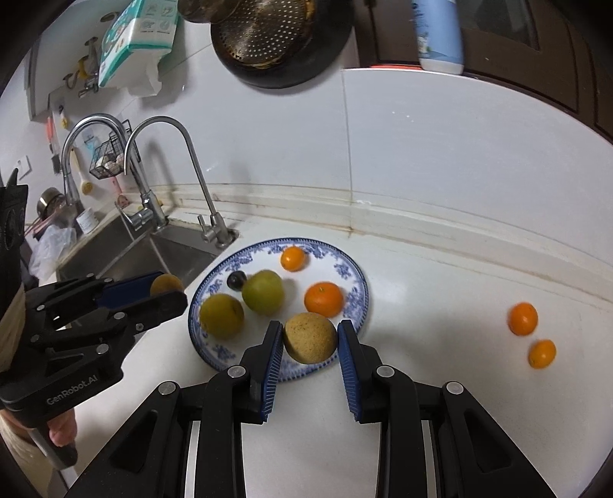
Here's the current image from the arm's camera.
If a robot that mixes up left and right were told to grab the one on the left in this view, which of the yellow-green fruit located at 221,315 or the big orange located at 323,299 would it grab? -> the big orange
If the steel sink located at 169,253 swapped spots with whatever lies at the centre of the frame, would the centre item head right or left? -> left
